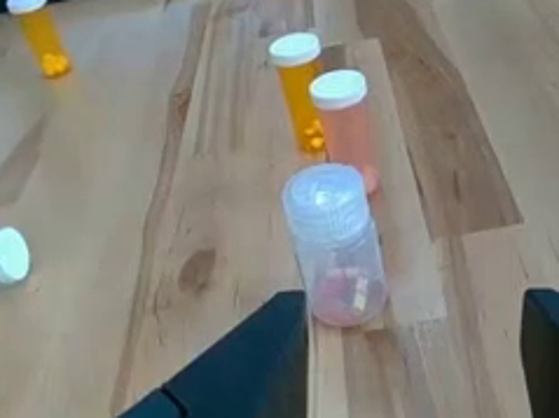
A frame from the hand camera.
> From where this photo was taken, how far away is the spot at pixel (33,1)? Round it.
Around 0.56 m.
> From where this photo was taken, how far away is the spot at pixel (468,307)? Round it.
Around 0.30 m.
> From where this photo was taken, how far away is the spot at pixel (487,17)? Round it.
Around 0.51 m.
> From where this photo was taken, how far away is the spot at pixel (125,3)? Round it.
Around 0.70 m.
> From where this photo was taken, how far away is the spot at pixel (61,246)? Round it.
Around 0.40 m.
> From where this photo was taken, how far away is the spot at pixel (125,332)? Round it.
Around 0.34 m.
